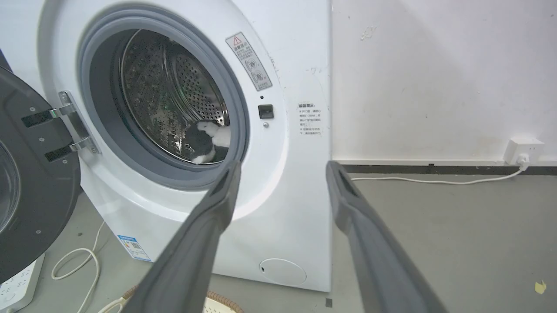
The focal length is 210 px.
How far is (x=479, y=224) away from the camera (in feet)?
2.049

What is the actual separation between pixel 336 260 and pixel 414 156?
1.722ft

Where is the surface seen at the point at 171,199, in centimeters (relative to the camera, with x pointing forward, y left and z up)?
(48.3, 24.3, -10.4)

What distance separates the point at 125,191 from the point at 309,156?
0.451m

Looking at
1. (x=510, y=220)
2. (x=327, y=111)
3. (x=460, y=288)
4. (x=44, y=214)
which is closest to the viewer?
(x=327, y=111)

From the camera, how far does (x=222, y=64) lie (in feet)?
0.997

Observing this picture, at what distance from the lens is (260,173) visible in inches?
15.13

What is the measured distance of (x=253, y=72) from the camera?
299 mm

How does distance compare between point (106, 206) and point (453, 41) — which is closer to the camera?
point (106, 206)

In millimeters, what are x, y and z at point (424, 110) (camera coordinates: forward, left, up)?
(740, -519, 156)

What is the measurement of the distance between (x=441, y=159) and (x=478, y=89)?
271mm

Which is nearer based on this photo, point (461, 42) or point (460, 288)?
point (460, 288)

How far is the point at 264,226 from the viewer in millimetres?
426

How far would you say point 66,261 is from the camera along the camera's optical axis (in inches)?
28.02

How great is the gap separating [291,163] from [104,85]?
40.4 cm

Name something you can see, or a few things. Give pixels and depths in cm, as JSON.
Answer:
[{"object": "dark skirting strip", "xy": [434, 168], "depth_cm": 82.6}]

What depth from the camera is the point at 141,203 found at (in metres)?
0.497

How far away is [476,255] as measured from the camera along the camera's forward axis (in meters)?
0.550
